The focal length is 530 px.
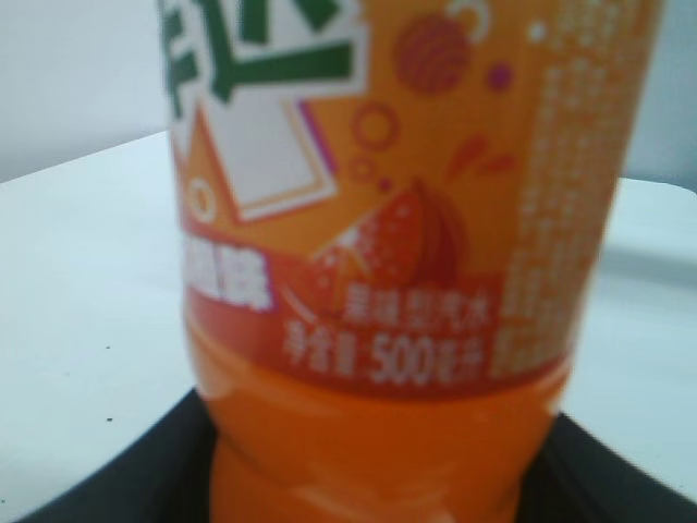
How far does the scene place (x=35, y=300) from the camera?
31.6 cm

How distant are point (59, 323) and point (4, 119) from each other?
0.342 m

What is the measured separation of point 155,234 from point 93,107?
0.289 meters

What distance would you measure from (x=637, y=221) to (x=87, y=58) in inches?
22.59

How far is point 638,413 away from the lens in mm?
256

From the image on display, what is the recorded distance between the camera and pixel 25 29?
523mm

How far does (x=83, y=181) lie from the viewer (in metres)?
0.480

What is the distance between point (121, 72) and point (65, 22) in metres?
0.081

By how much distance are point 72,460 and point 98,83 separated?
1.637 feet

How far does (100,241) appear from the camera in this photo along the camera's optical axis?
388mm

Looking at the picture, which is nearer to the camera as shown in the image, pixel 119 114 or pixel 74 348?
pixel 74 348

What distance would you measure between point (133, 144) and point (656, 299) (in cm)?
51.9

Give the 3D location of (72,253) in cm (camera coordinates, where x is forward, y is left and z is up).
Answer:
(36.8, 19.1, -0.5)

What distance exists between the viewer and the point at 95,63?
59.4cm

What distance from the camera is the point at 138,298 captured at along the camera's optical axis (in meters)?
0.329

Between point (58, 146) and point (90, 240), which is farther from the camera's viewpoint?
point (58, 146)

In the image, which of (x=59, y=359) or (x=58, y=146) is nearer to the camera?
(x=59, y=359)

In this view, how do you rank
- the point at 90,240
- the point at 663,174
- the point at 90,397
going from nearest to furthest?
the point at 90,397 → the point at 90,240 → the point at 663,174

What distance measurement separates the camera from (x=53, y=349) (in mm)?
280

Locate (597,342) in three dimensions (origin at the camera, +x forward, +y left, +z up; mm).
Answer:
(304, -139, -54)

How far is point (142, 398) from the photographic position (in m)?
0.254

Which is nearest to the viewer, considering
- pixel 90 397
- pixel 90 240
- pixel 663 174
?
pixel 90 397

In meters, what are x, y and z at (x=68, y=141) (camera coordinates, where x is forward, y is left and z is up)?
(0.596, 0.314, 0.117)
